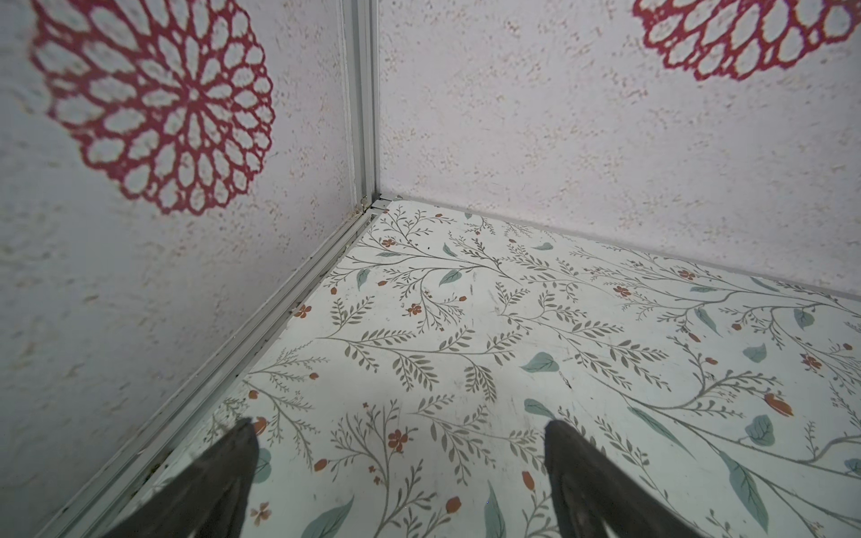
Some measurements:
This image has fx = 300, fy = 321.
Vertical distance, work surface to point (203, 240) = 6 centimeters.
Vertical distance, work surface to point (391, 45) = 18 centimeters.
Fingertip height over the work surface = 12 centimeters.
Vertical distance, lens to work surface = 21 centimeters.
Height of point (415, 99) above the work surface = 12 centimeters.
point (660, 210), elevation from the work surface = 3 centimeters.
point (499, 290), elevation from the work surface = 0 centimeters.
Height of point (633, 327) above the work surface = 0 centimeters.
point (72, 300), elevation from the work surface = 7 centimeters.
